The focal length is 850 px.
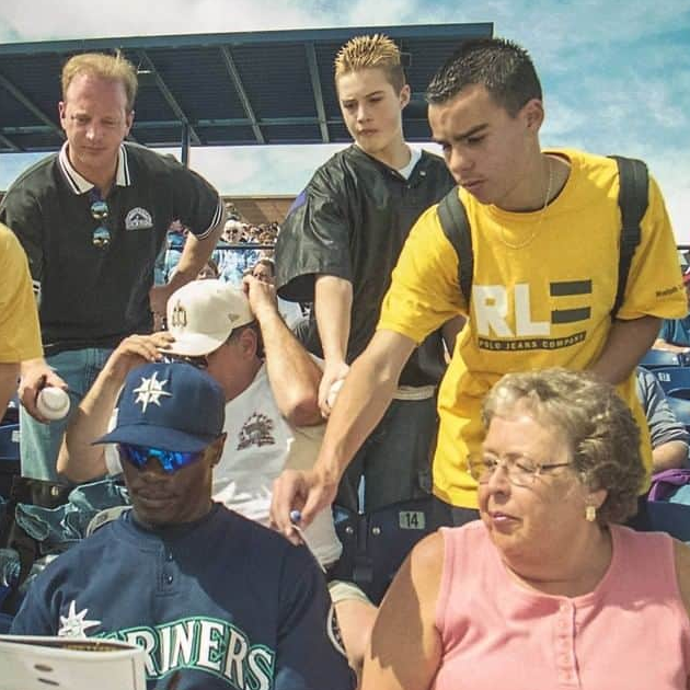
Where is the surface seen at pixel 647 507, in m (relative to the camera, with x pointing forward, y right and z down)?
(2.34, 0.86, 0.46)

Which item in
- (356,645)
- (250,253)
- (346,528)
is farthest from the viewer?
(250,253)

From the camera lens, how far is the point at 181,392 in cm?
200

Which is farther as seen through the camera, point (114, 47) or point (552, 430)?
point (114, 47)

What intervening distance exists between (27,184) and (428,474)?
6.51 ft

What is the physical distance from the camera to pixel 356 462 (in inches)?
116

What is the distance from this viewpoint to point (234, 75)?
42.2ft

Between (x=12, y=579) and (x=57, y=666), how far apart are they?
79.3 inches

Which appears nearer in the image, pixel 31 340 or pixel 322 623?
pixel 322 623

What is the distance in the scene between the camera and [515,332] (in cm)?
229

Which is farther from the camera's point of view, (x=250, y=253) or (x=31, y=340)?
(x=250, y=253)

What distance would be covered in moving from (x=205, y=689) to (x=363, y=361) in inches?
35.8

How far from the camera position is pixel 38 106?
47.2ft

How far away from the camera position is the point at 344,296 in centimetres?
297

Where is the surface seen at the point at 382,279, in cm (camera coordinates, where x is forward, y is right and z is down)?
(320, 14, -24)

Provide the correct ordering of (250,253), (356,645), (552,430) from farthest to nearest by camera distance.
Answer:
(250,253) > (356,645) > (552,430)

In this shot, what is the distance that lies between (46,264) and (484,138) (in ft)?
6.74

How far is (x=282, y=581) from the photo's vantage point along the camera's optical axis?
1903 mm

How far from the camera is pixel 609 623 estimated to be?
1.69 meters

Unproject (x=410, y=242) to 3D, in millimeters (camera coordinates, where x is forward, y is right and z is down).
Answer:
(2448, 189, -291)

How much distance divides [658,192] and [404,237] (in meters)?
1.06

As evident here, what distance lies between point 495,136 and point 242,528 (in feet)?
3.85

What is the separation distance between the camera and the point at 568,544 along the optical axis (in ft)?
5.74
